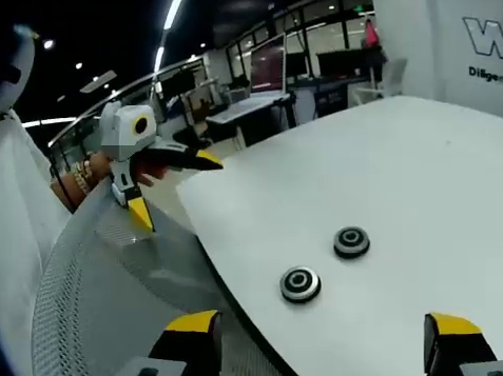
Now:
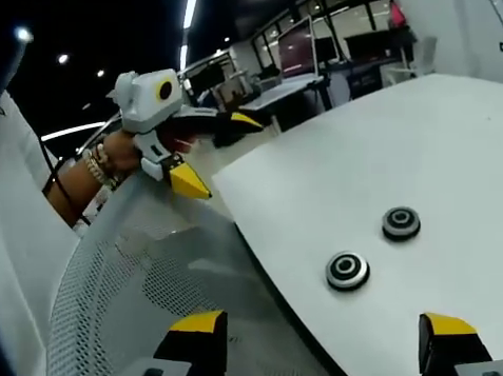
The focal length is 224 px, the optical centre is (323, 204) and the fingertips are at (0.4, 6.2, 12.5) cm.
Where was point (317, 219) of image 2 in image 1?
[273, 236]
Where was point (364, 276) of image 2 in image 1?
[315, 289]
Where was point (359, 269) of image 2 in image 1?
[310, 282]
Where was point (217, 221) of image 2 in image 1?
[179, 232]
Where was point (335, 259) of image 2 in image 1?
[289, 274]
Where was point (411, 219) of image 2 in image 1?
[361, 238]
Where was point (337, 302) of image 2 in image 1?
[292, 313]
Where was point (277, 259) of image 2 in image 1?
[235, 272]
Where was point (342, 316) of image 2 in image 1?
[296, 326]
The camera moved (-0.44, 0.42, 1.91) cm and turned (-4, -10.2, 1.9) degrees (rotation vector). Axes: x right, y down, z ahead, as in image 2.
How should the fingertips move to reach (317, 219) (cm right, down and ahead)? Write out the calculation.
Match in image 1: (273, 236)
Lens distortion: small
With the camera's turn undone = (273, 236) rotated by (4, 10.2, -1.9) degrees = (315, 221)
Shift in x = 315 − 317 = -2 px, too small to triangulate
Depth ≈ 30.5 cm
Right of the camera = (x − centre x) × depth ÷ focal length = (317 − 323) × 30.5 ÷ 224 = -0.8 cm
Down from the camera = (y − centre y) × depth ÷ focal length = (219 − 204) × 30.5 ÷ 224 = 2.0 cm
Offset = (right, down, depth) − fingertips = (-0.8, 2.0, 30.5) − (0.4, 6.2, 12.5) = (-1.2, -4.2, 18.0) cm
Would closing now pinch that exact spot? no
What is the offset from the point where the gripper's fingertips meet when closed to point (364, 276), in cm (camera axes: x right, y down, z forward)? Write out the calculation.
Match in image 1: (315, 289)
Lens distortion: small
With the camera's turn undone = (315, 289) rotated by (4, 10.2, -1.9) degrees = (357, 272)
Shift in x = 357 − 364 = -7 px, too small to triangulate
Depth ≈ 20.4 cm
Right of the camera ≈ 3.9 cm
Down from the camera ≈ 6.9 cm
Offset = (right, down, depth) − fingertips = (3.9, 6.9, 20.4) − (0.4, 6.2, 12.5) = (3.5, 0.7, 7.9) cm
Would closing now pinch that exact spot? no
